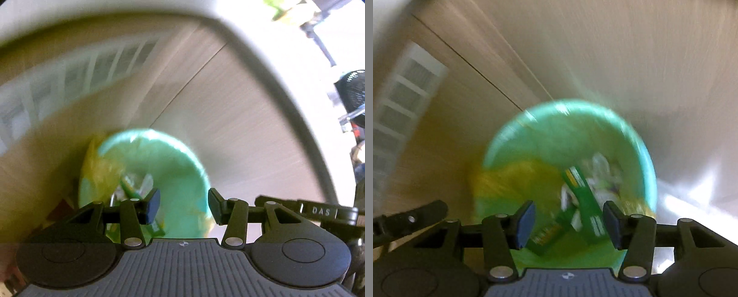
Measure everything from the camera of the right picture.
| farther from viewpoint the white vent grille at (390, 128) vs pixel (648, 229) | The white vent grille at (390, 128). |
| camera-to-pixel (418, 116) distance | 0.30 metres. |
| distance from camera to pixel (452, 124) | 0.36 metres. |
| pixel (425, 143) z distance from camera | 0.33 metres. |
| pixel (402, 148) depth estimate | 0.29 metres. |
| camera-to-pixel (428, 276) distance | 0.05 metres. |
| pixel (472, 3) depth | 0.28 metres. |
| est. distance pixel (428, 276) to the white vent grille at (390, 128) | 0.30 metres. |
